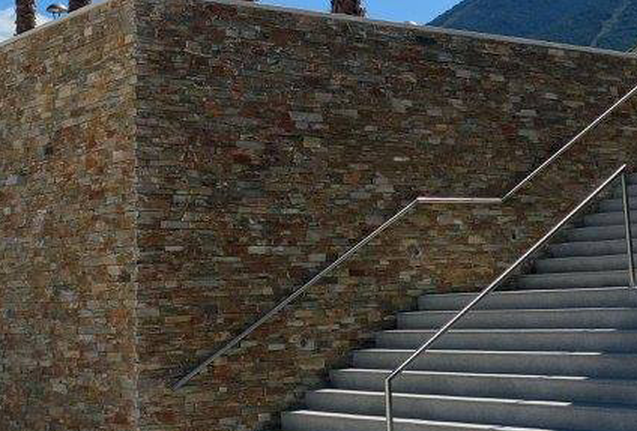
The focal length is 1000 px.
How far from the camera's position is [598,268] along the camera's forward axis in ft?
29.9

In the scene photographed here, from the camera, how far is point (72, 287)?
8706mm

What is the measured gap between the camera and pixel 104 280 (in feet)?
27.2

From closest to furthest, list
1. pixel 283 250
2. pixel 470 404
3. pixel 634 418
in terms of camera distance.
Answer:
1. pixel 634 418
2. pixel 470 404
3. pixel 283 250

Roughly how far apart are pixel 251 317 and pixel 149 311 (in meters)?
0.88

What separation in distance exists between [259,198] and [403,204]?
5.00 feet

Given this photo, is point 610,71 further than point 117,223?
Yes

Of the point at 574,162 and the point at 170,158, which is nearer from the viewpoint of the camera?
the point at 170,158

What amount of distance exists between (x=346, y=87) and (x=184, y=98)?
1.61 m

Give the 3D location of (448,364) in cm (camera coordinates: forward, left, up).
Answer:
(807, -105, -119)

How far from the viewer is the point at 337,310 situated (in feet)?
29.1

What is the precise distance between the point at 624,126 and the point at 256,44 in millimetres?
4761

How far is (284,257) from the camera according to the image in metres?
8.61

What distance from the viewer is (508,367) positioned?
7.62m

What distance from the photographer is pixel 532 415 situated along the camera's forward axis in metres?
6.78

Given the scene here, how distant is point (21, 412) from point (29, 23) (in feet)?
36.5

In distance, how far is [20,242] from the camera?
9461 mm

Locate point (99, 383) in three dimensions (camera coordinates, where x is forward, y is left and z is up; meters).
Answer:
(8.33, 1.73, -1.33)

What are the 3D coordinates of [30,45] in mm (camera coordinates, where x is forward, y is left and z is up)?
(9430, 2644, 1578)

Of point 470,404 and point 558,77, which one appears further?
point 558,77

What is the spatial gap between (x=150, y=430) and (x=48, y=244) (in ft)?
6.90

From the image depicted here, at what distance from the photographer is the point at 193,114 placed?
27.1 ft

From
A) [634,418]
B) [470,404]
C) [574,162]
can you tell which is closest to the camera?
[634,418]
